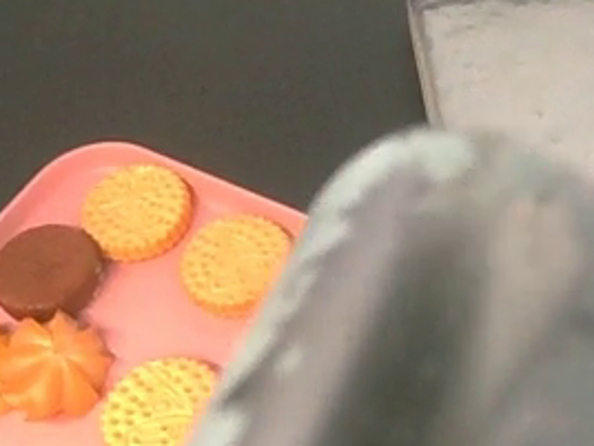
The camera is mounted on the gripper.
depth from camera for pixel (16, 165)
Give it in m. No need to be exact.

Maybe 0.46 m.

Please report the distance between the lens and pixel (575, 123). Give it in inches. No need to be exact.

I'd say 17 in.

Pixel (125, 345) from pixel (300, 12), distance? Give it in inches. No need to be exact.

It's about 8 in.

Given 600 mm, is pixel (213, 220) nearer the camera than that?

yes

